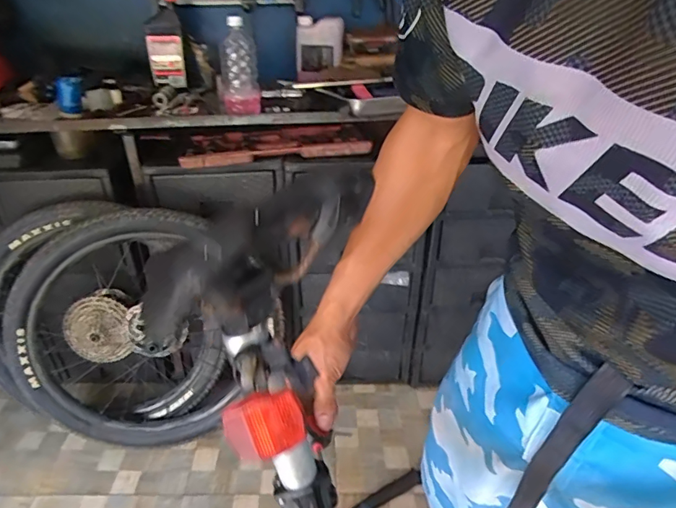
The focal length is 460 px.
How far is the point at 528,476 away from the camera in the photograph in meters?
0.478

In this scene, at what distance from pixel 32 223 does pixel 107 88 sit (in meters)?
0.400

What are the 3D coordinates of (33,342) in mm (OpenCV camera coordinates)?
(-758, 219, 1097)

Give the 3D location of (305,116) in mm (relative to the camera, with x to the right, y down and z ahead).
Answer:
(-76, -311, 1044)

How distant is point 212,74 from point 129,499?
3.877ft

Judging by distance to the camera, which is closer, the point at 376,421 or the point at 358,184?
the point at 358,184

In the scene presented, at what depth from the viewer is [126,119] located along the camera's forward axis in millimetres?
1042

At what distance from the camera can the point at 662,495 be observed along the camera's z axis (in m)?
0.402

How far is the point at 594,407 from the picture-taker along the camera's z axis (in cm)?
39.2

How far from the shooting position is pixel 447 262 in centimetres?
127.9

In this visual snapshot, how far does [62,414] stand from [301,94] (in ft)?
3.416

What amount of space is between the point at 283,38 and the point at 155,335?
89.7 centimetres

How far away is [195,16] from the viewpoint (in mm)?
1211

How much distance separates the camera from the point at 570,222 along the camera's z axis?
0.917 feet

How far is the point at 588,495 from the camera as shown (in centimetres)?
44.3

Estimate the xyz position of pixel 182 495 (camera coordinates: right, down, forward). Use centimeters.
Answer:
(-40.5, 62.5, 117.7)

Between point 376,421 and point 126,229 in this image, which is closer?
point 126,229

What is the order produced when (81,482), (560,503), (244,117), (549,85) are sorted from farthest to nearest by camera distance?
(81,482) → (244,117) → (560,503) → (549,85)

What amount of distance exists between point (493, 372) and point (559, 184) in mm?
343

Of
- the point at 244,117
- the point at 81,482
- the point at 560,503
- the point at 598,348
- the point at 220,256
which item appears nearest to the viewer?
the point at 220,256

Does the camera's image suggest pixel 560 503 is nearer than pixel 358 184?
Yes

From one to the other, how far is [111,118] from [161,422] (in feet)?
2.721

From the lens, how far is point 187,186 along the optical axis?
1.137m
